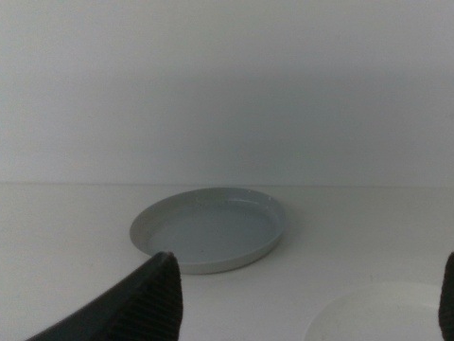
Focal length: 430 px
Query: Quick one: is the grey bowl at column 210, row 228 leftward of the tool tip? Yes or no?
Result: yes
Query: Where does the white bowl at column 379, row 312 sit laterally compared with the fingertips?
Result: right: 7.8cm
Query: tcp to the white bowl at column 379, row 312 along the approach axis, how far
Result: 22.8cm
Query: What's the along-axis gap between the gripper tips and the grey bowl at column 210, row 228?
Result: 38.8cm
